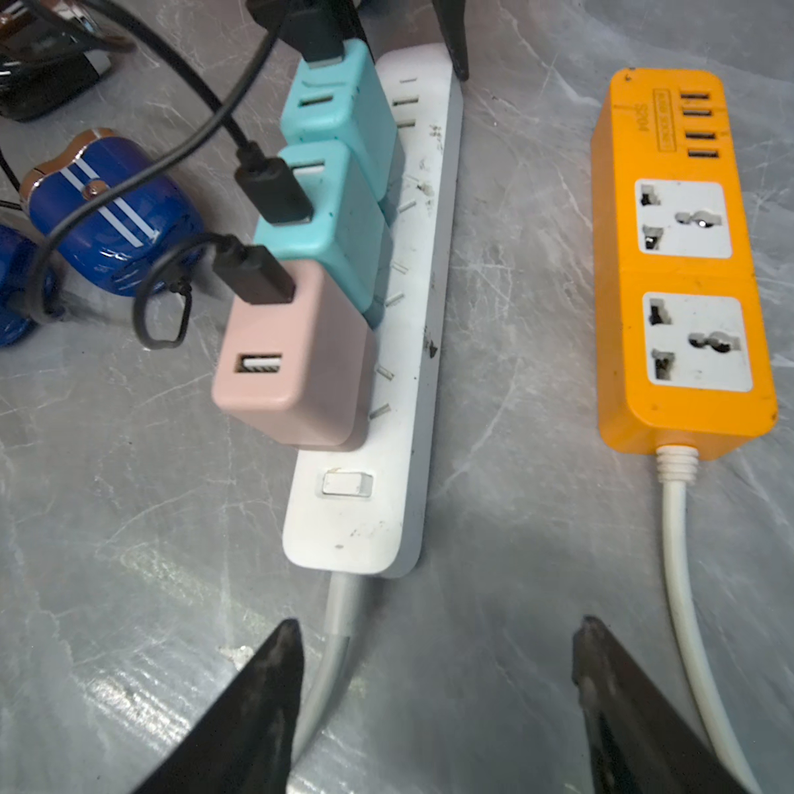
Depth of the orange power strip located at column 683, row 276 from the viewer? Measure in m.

0.163 m

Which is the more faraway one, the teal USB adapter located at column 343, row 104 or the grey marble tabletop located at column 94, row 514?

The grey marble tabletop

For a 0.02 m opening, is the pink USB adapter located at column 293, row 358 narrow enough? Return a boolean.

False

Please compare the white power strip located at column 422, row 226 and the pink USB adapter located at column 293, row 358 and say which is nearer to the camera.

The pink USB adapter

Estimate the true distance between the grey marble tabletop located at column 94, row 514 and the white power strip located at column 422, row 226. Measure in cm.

16.7 cm

